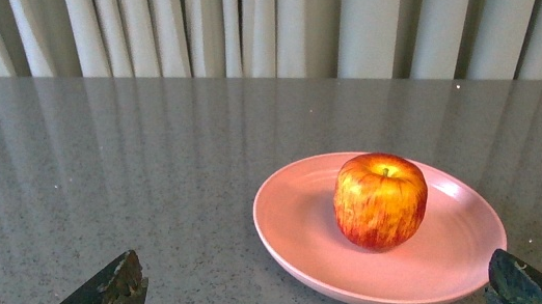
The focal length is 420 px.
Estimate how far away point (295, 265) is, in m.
0.302
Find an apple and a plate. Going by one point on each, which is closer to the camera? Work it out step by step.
Apple: pixel (379, 201), depth ≈ 28.9 cm
Plate: pixel (301, 236), depth ≈ 34.0 cm
Compare the depths: 28.9 < 34.0
Closer to the camera: apple
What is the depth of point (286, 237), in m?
0.333
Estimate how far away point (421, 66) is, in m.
0.729
